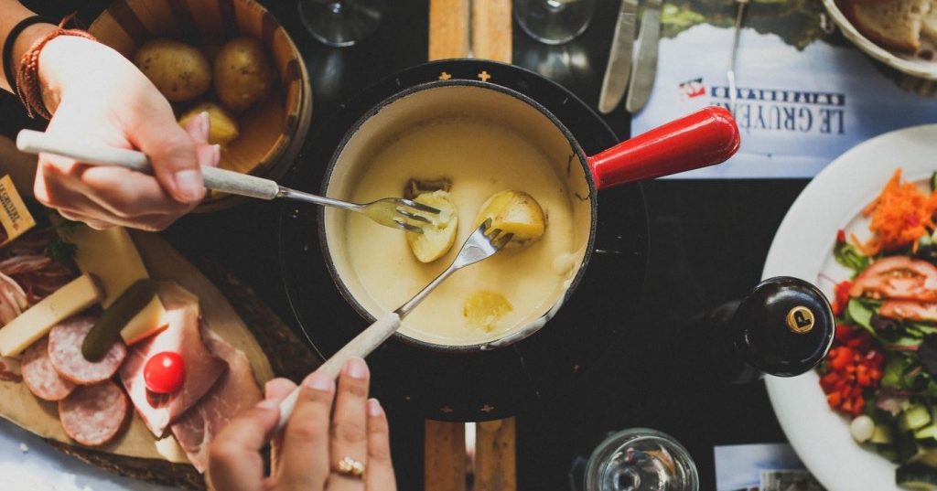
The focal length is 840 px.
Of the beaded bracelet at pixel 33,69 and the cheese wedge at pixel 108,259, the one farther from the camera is the cheese wedge.
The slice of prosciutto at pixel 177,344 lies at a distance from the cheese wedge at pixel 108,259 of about 0.097 meters.
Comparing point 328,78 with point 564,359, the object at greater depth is point 328,78.
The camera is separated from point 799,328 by 0.615 meters.
